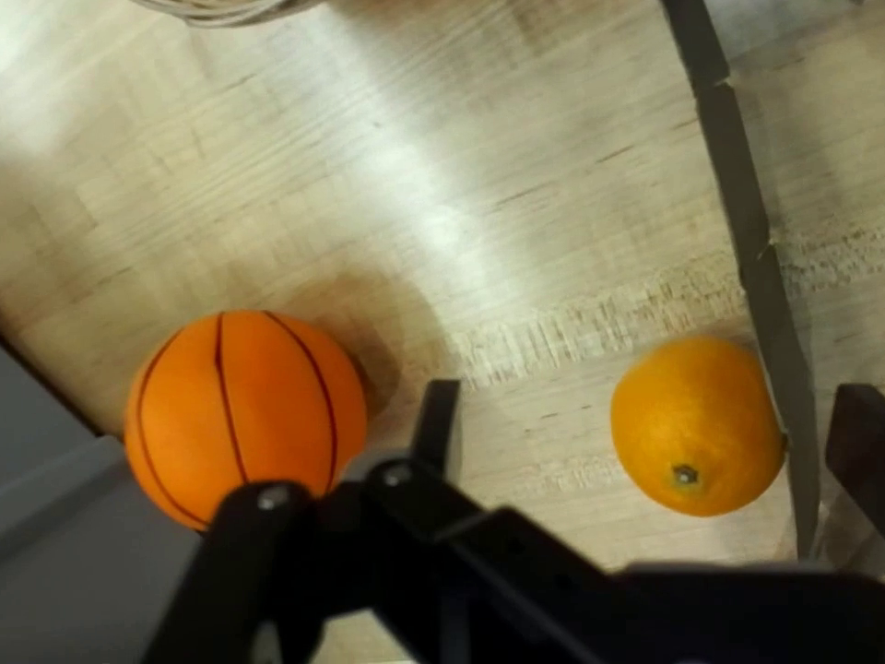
Can I get the width of the small orange located at 696,434? Answer in a sentence.
The breadth of the small orange located at 696,434 is about 0.048m.
